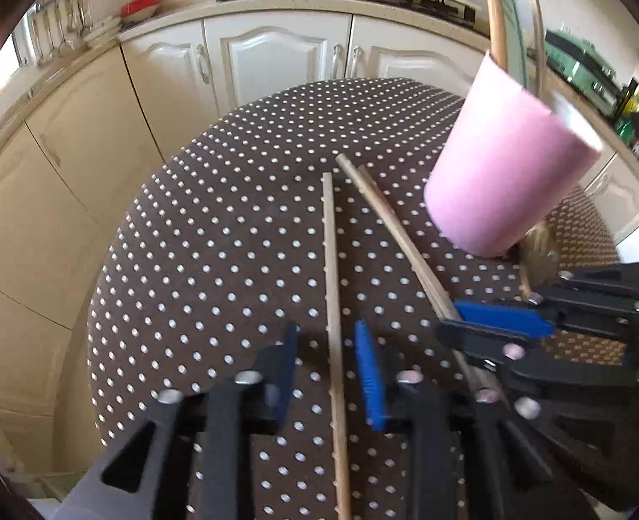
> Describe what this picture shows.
A wide-angle kitchen view shows black gripper jaws with blue pads over a round table with a brown, white-dotted cover, where two thin sticks lie near a pink cup holding utensils, with cream cabinets behind.
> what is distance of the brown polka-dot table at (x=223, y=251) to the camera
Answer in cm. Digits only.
14.7
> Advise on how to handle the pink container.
Grip it gently around its sides and keep it upright so the utensils inside don't fall out.
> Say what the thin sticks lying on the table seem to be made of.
They seem to be made of wood.
